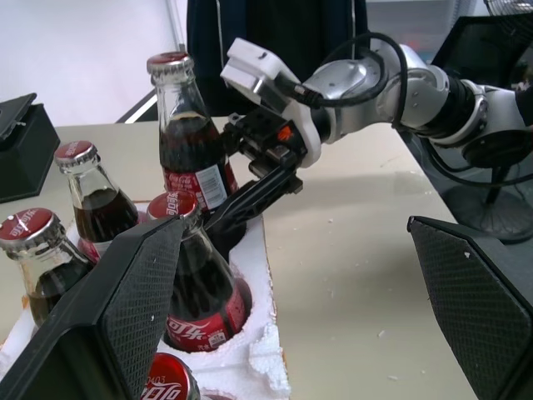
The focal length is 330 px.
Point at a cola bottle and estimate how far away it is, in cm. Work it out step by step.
Location: (193, 157)
Edges: (155, 55), (211, 214)
Span in pixels = sqrt((211 - 155)^2 + (214 - 55)^2) = 169 px
True span ≈ 11.6 cm
Depth = focal length * true span / span in pixels = 330 * 11.6 / 169 = 22.7 cm
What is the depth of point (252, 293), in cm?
22.6
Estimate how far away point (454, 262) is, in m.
0.077
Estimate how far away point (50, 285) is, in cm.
18.4
